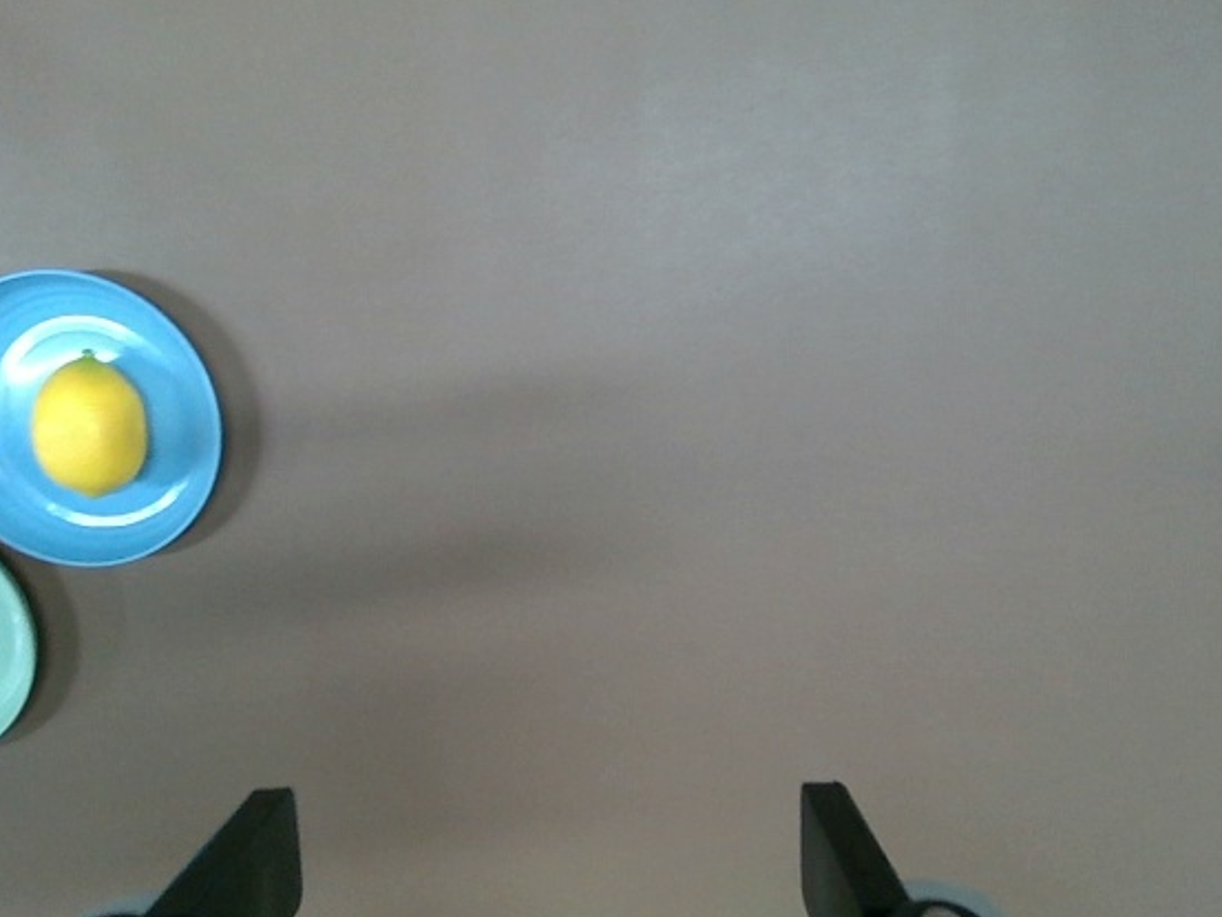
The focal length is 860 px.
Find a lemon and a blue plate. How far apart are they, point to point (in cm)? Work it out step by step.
Lemon: pixel (89, 414), depth ~ 52.4 cm
Blue plate: pixel (32, 321), depth ~ 55.7 cm
Difference in the image plane ~ 8.7 cm
Depth difference = 55.7 - 52.4 = 3.3 cm
Total distance = sqrt(difference in the image plane**2 + depth difference**2) = sqrt(8.7**2 + 3.3**2) = 9.3 cm
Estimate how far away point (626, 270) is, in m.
0.555
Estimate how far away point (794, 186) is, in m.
0.542
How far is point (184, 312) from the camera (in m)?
0.566
